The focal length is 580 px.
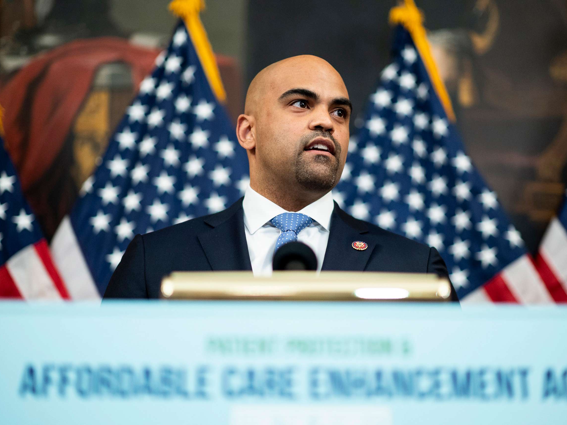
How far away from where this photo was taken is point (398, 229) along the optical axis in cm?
438

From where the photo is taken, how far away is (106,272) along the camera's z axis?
4.18 metres

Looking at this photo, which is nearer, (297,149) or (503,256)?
(297,149)

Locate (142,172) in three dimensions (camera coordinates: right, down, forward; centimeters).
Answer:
(-107, -30, 441)

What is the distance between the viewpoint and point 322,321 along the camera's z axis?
1038 millimetres

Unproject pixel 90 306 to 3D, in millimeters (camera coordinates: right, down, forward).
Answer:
(-347, 169, 1055)

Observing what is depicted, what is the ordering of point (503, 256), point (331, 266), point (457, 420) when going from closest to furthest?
point (457, 420)
point (331, 266)
point (503, 256)

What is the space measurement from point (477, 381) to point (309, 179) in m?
1.52

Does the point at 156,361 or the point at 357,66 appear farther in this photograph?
the point at 357,66

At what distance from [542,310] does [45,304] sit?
91 centimetres

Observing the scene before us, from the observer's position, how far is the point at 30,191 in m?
4.50

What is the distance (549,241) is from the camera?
4316 millimetres

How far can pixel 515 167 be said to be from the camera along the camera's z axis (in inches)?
181

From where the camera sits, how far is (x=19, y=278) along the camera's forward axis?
4.10 meters

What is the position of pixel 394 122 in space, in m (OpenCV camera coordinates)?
(0.88, -0.71, 4.59)

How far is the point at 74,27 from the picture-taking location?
4786 mm

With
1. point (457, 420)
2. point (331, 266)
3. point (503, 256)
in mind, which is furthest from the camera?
point (503, 256)

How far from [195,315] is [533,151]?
13.8 feet

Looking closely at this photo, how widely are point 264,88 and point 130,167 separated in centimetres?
195

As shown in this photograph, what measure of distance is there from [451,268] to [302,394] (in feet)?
11.5

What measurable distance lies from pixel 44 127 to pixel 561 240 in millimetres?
4034

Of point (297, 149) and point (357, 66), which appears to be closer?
point (297, 149)

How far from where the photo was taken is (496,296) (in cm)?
420
